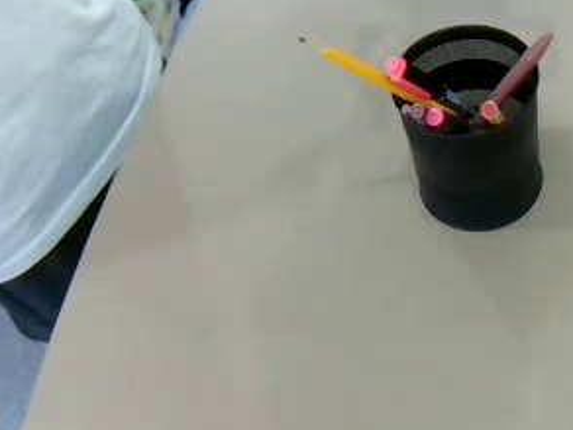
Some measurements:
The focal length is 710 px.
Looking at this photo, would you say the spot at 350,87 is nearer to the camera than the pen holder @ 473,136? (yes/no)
no
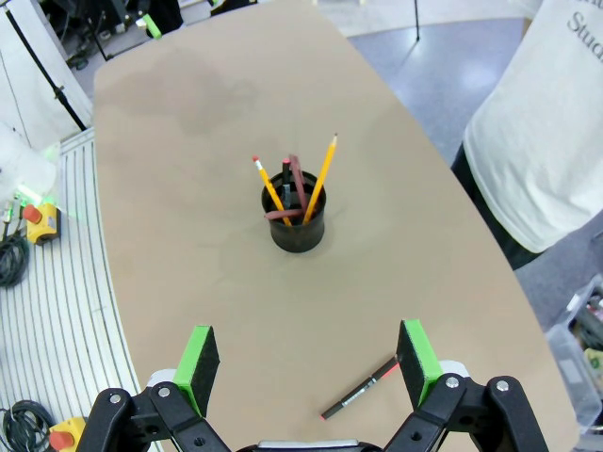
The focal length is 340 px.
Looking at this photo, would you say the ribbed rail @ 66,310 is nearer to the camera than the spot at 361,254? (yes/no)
no
